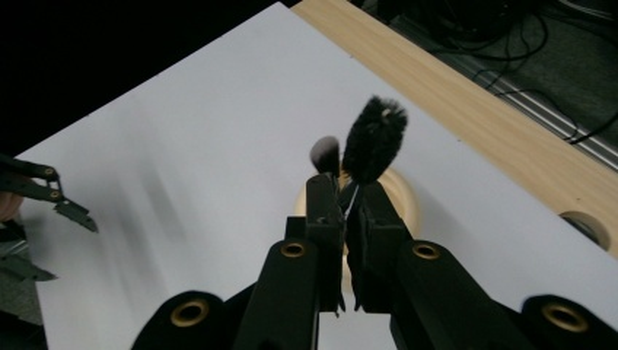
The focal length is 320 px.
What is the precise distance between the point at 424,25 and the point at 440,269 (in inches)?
66.80

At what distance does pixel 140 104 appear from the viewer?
498 millimetres

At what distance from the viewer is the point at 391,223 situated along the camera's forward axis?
7.7cm

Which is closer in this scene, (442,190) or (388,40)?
(442,190)

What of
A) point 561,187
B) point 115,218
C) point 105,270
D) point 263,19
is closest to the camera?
point 561,187

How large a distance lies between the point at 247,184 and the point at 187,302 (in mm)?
333

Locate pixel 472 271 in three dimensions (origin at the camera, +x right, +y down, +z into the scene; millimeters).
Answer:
(157, 91, 299)

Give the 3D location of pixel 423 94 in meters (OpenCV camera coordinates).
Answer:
(0.161, -0.114, 0.439)

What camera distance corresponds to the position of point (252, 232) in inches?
14.11

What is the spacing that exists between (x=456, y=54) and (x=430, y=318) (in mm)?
1623

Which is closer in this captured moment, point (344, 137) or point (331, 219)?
point (331, 219)

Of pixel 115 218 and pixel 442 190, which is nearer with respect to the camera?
pixel 442 190

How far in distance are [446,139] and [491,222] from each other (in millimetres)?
108

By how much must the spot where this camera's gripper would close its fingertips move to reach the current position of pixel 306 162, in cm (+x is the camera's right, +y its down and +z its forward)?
(-1.0, -2.5, 27.7)

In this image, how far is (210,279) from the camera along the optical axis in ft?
1.122

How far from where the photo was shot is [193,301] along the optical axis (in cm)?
6.1

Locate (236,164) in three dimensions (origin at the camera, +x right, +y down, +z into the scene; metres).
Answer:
(-0.091, -0.016, 0.407)

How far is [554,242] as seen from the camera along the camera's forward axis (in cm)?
29.9

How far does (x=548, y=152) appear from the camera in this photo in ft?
1.218

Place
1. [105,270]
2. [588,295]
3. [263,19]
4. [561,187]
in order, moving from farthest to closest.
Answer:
[263,19]
[105,270]
[561,187]
[588,295]

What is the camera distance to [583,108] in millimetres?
1198

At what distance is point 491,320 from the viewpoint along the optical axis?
52mm

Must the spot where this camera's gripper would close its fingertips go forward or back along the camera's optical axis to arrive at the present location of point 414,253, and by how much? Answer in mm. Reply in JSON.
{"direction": "back", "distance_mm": 40}

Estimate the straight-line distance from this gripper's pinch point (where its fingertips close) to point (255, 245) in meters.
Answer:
0.256

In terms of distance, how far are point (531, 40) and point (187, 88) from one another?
5.071 feet

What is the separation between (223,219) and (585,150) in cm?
131.1

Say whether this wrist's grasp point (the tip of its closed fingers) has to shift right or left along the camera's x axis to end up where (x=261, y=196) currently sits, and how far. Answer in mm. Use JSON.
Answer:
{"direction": "left", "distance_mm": 64}
